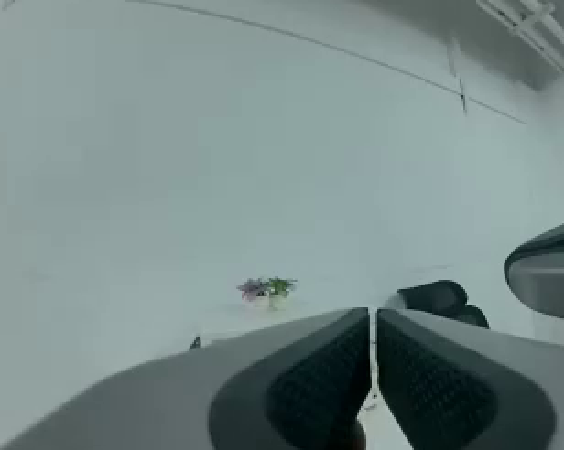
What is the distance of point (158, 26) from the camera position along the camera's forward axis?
98.5cm

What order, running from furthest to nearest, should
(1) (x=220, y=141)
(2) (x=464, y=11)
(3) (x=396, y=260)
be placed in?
(2) (x=464, y=11) → (3) (x=396, y=260) → (1) (x=220, y=141)

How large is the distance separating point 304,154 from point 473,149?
1.134 metres

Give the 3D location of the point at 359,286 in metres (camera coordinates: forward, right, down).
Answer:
(1.115, 0.308, 0.260)

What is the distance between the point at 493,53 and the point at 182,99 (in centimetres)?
246.2

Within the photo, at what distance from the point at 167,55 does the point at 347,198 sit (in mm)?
935

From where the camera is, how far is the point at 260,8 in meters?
1.105

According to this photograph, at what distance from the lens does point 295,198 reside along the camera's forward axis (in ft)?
3.560

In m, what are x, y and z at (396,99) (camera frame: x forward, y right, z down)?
(1.264, 0.578, -0.662)

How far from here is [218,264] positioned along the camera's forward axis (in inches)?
39.12

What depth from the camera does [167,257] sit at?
955mm

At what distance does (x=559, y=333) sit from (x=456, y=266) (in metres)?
1.431

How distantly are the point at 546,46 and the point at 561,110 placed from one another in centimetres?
73.4

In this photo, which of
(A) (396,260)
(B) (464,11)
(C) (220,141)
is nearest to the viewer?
(C) (220,141)

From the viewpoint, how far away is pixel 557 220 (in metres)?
1.644

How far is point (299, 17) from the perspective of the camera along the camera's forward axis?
1154mm

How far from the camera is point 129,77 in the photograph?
953mm

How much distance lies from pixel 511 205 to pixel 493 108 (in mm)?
763

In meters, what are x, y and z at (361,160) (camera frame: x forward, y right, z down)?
(1.176, 0.348, -0.289)

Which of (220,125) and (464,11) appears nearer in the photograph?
(220,125)

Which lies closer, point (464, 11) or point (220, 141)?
point (220, 141)

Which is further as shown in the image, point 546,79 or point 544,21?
point 546,79

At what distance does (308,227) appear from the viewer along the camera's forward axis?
1087 mm
